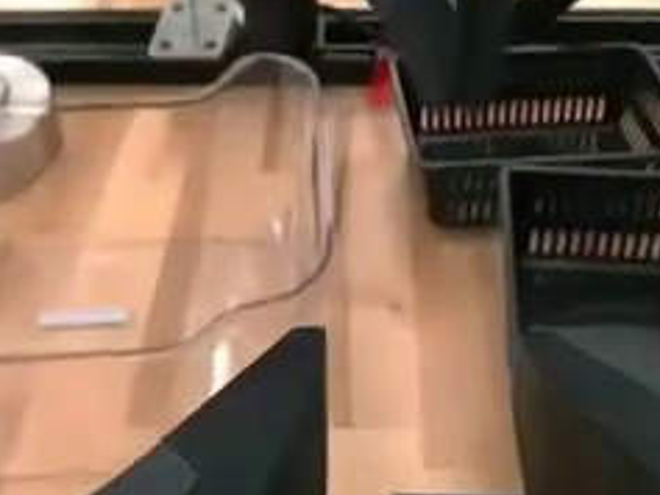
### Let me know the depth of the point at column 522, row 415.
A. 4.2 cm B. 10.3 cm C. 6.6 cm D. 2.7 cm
B.

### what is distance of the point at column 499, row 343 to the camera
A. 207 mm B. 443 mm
B.

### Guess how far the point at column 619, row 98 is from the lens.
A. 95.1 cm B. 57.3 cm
B.

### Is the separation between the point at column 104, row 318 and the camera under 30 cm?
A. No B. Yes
A.

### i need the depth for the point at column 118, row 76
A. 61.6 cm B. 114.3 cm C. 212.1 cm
A.

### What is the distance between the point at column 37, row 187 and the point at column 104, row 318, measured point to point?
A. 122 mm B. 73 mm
A.

